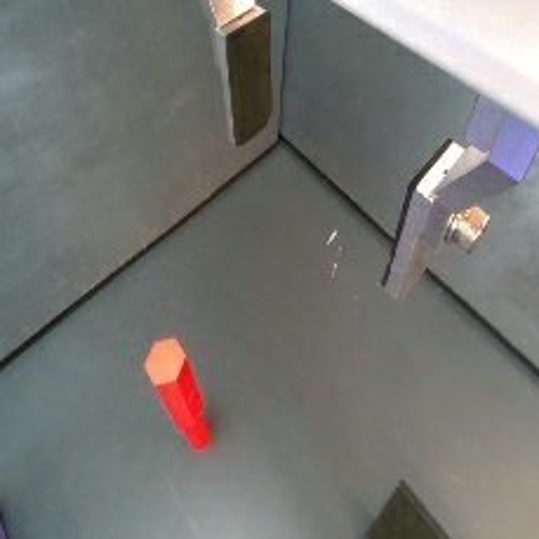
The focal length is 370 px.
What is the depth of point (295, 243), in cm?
37.2
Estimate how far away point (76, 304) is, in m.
0.34
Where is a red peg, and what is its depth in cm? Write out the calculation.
Location: (168, 368)
Endpoints: (166, 402), (196, 387)
Apparent span = √((196 - 166)² + (402 - 387)²) = 34 px
Actual span ≈ 1.9 cm
Distance = focal length × actual span / apparent span = 370 × 1.9 / 34 = 20.7 cm
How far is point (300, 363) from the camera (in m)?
0.31
